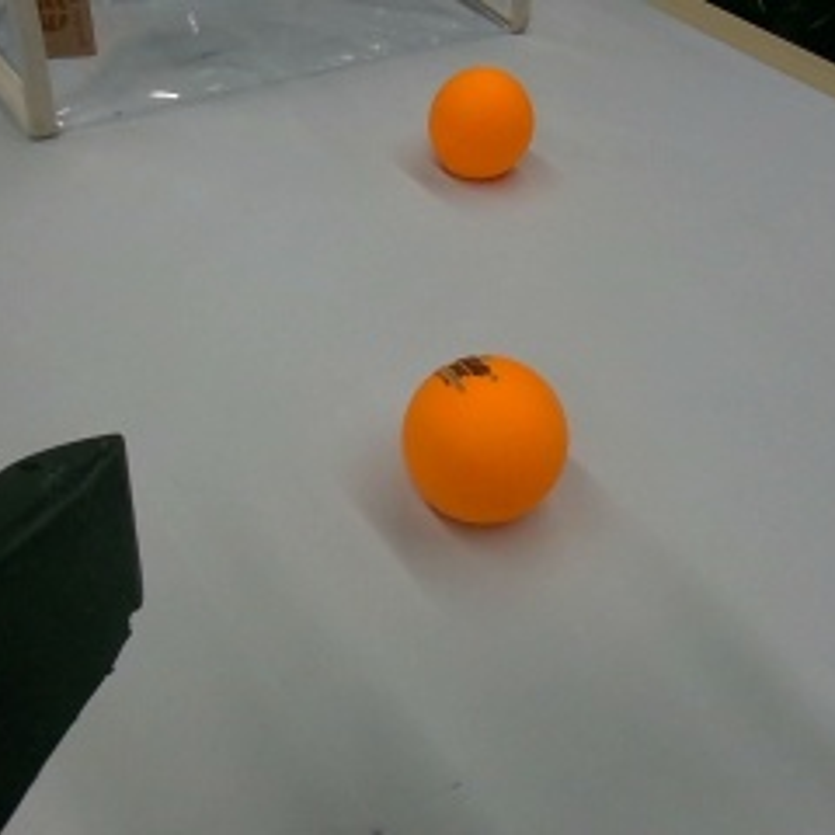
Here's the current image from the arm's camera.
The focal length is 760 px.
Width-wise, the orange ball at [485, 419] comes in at 0.036 meters.
